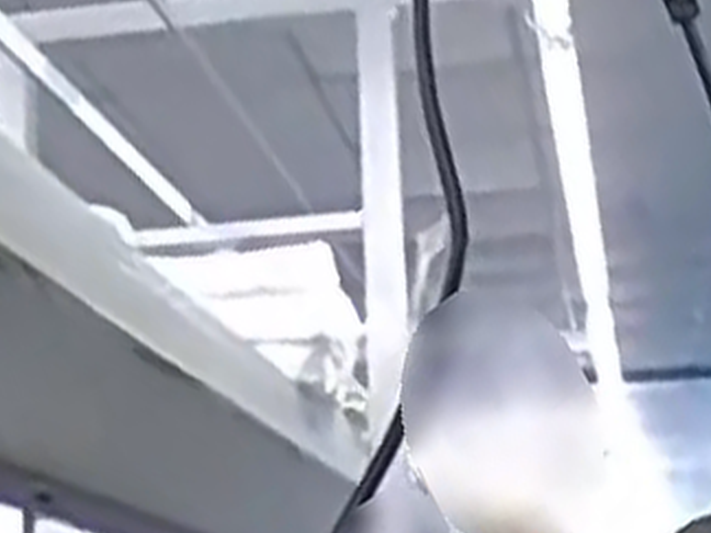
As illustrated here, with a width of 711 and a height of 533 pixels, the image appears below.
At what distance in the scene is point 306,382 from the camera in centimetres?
145.4

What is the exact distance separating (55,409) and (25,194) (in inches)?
36.28

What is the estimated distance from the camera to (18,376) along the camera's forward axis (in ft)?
5.583

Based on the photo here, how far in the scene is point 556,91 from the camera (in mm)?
2537

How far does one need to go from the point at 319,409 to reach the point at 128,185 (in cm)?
32.0

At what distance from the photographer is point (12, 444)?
5.759 ft

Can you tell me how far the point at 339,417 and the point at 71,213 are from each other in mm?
632

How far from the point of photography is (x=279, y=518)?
7.804ft

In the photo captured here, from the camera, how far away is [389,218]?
85.60 inches

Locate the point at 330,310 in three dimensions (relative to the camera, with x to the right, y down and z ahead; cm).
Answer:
(-2.2, 3.9, 149.0)

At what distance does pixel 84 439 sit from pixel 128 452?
109 millimetres

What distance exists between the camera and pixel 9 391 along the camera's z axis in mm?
1699

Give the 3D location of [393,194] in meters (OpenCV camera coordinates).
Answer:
(0.051, -0.096, 2.231)

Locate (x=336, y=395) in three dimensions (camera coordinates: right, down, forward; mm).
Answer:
(-17, 121, 1553)

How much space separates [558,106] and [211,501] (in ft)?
2.850

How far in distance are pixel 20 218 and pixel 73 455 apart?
100.3cm

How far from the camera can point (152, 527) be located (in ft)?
7.039

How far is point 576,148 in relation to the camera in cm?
278.7
